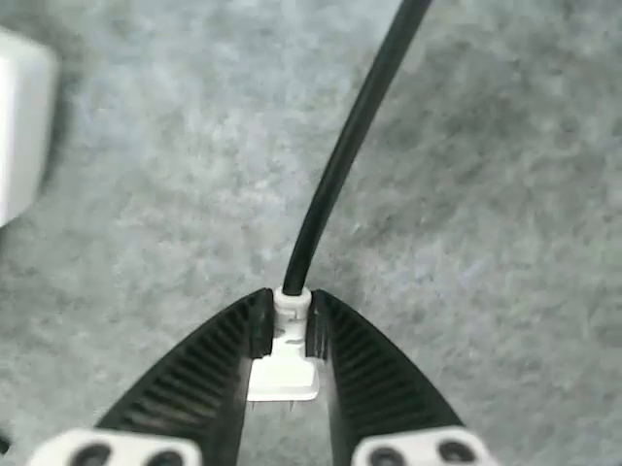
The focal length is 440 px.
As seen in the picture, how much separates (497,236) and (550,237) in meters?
0.017

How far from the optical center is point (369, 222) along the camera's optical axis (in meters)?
0.138

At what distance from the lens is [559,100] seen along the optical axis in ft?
0.392

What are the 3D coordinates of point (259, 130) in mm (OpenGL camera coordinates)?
(-17, 29, -125)

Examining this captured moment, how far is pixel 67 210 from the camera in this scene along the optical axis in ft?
0.454

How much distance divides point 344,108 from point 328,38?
18mm

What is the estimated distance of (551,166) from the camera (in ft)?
0.421

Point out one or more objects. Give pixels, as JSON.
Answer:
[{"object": "flat white plug", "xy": [283, 378]}]

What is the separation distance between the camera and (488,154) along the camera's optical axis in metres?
0.127

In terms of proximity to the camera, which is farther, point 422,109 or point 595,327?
point 595,327

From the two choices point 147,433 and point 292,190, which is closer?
point 147,433

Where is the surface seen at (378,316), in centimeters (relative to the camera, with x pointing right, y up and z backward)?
(2.1, -3.0, -15.6)

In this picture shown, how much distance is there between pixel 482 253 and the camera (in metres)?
0.143

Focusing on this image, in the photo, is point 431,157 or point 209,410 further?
point 431,157

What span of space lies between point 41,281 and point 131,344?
3.8cm

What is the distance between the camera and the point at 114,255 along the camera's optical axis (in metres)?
0.146

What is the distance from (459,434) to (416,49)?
91 millimetres

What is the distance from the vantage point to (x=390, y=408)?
0.284 ft
